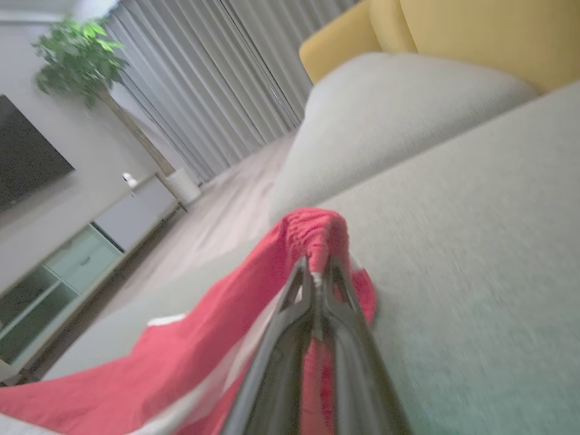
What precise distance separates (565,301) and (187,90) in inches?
162.00

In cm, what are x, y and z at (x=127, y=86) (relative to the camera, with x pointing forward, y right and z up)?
(377.1, -191.2, 154.3)

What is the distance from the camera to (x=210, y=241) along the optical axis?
1935 millimetres

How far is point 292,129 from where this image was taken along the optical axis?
3.710m

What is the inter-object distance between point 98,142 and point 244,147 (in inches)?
61.66

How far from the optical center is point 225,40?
3.382 meters

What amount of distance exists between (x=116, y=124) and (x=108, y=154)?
0.443 metres

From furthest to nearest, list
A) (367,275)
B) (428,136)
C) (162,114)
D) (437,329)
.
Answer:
(162,114) > (428,136) > (367,275) > (437,329)

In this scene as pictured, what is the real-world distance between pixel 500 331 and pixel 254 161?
332.8cm

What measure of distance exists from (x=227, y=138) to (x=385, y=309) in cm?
395.7

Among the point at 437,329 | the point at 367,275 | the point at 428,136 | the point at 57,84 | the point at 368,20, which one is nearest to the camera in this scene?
the point at 437,329

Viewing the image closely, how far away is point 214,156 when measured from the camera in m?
4.057

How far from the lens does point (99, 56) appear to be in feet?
9.604

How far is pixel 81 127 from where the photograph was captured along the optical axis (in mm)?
2912

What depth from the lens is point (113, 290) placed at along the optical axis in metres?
2.302

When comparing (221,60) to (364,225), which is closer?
(364,225)

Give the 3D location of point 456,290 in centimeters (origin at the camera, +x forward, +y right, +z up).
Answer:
(16.8, 10.0, -4.4)

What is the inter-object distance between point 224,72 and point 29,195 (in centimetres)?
228.0

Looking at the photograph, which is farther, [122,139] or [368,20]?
[122,139]

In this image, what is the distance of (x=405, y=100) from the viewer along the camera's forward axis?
62.8cm

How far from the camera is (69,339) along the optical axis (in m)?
1.955

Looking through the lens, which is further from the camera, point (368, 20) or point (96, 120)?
point (96, 120)

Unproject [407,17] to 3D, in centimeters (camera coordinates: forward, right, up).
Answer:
(124.4, 48.8, 83.2)
